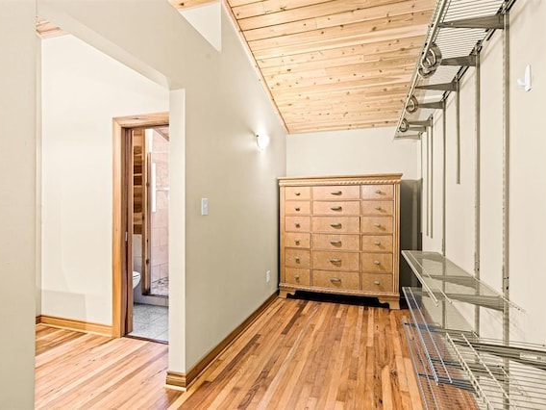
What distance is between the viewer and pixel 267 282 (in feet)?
12.2

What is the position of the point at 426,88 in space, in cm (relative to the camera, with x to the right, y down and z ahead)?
(99, -75, 201)

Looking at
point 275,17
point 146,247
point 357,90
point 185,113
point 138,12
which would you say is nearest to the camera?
point 138,12

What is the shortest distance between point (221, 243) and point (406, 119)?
6.15 ft

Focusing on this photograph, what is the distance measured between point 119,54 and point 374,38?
6.83 ft

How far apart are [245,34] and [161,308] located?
309 cm

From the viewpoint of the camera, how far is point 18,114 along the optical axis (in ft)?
3.76

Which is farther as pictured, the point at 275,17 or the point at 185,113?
the point at 275,17

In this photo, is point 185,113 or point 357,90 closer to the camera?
point 185,113

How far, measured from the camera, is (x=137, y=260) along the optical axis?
3.99 meters

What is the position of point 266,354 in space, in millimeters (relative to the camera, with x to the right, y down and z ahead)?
(-48, 1187, 2503)

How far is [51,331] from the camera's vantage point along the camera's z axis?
298 centimetres

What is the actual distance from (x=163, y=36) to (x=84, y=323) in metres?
2.61

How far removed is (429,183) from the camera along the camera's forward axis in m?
3.07

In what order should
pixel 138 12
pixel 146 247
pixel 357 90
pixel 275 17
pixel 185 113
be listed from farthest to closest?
1. pixel 146 247
2. pixel 357 90
3. pixel 275 17
4. pixel 185 113
5. pixel 138 12

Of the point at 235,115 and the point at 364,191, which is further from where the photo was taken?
the point at 364,191

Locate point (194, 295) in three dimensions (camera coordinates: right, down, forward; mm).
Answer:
(-537, 625, 2179)

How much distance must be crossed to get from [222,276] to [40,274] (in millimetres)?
1925

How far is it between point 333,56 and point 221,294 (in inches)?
92.4

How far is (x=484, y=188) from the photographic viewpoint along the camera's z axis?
5.28 feet

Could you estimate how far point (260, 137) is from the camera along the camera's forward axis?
11.0ft

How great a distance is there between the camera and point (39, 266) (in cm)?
296

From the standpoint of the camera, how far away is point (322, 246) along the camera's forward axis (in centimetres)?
379
